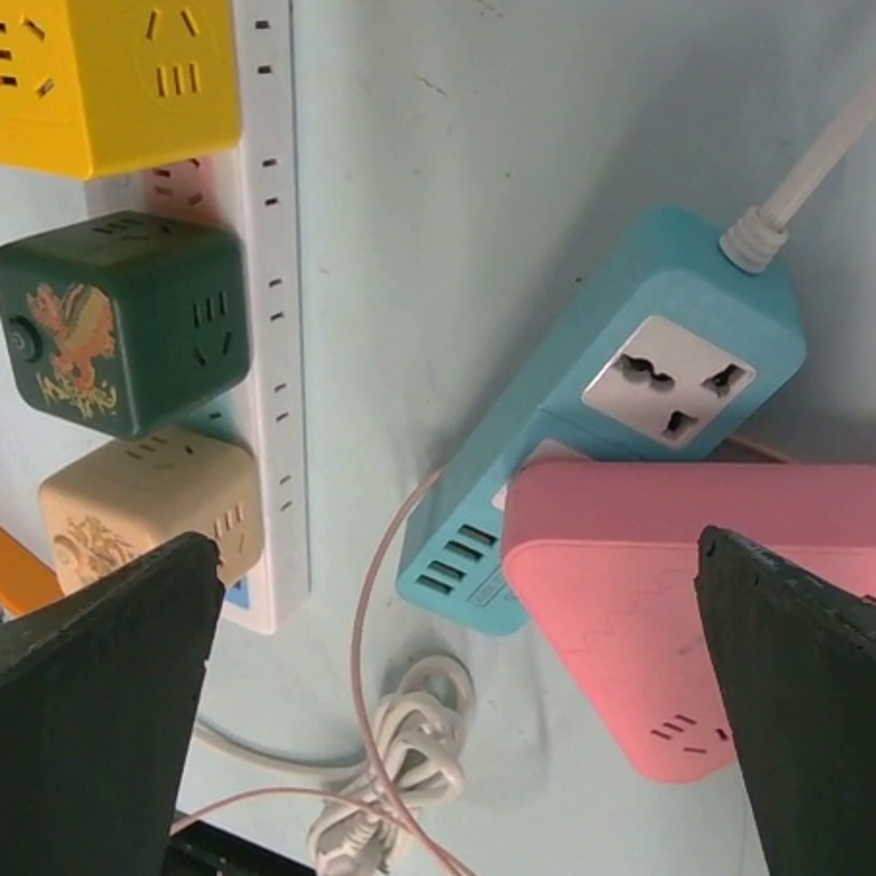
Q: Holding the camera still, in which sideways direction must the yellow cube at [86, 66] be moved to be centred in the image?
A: Right.
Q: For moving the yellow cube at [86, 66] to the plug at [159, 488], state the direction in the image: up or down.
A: Down.
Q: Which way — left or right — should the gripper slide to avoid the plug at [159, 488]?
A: Right.
